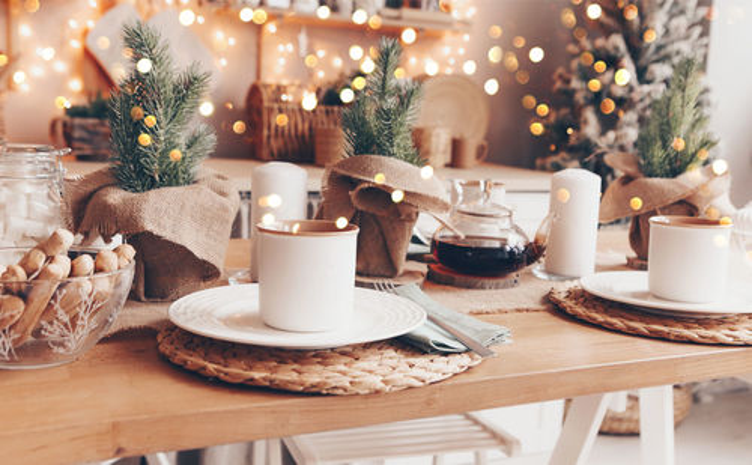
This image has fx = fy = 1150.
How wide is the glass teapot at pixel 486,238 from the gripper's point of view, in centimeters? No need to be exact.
15 centimeters
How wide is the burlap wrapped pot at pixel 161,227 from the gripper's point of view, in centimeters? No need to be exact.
20 centimeters
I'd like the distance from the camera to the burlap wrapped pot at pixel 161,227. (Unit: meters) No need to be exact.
1.30 meters
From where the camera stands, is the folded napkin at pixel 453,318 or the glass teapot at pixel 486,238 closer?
the folded napkin
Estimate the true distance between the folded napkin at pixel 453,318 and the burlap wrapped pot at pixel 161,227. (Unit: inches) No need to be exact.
14 inches
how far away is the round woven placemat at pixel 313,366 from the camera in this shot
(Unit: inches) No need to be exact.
45 inches
